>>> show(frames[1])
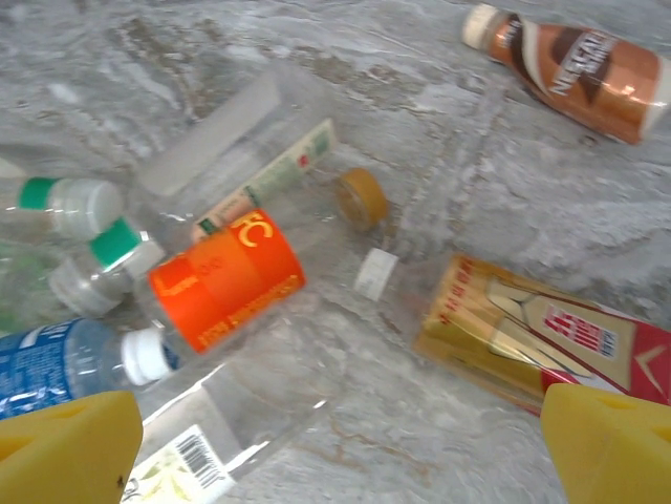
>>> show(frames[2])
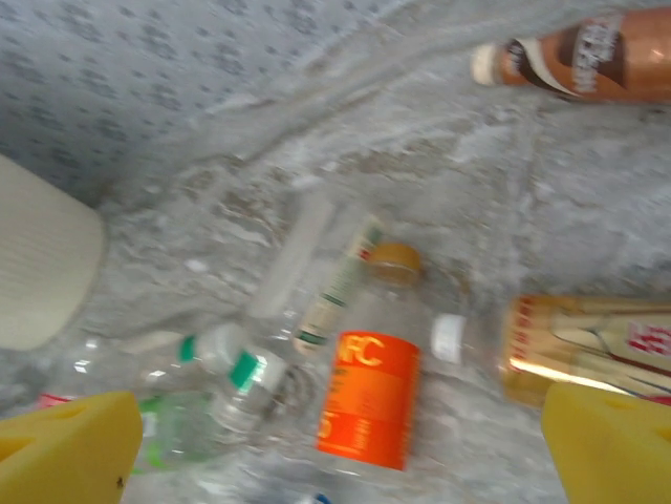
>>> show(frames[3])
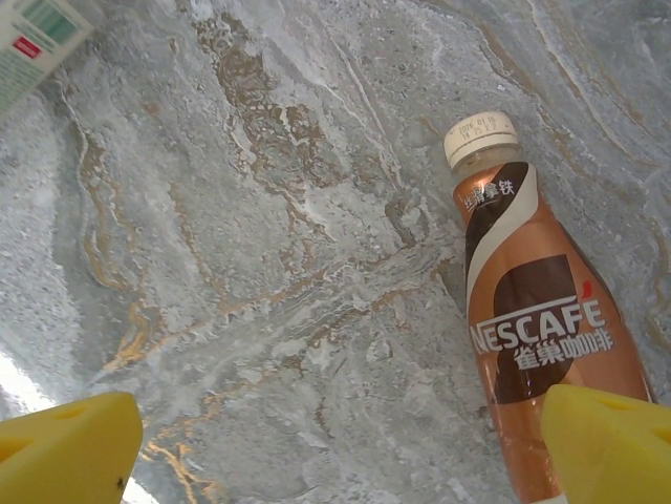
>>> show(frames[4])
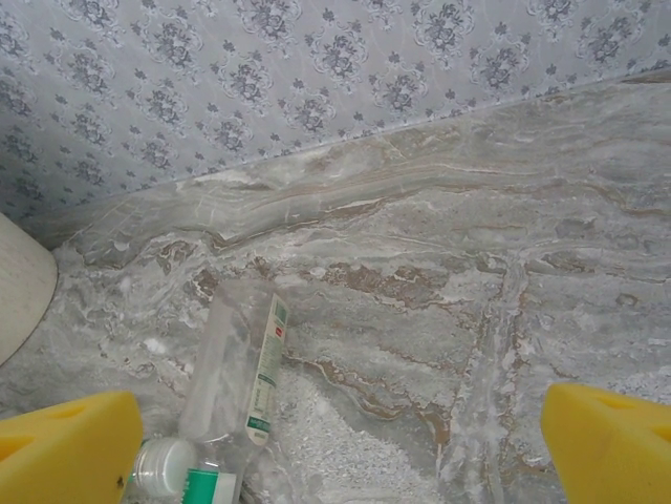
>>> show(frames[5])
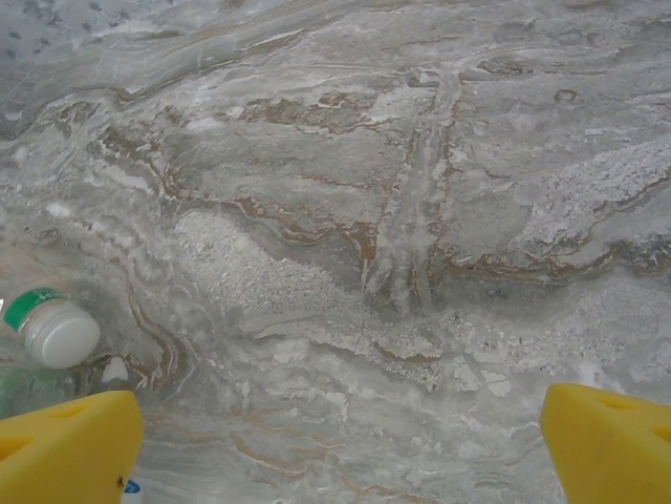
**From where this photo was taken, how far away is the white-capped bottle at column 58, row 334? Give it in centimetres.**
I'd estimate 26.4cm.

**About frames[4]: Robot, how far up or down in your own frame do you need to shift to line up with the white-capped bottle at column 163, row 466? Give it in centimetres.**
Roughly 20.2cm down.

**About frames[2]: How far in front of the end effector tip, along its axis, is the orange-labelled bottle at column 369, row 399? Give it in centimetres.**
About 11.5cm.

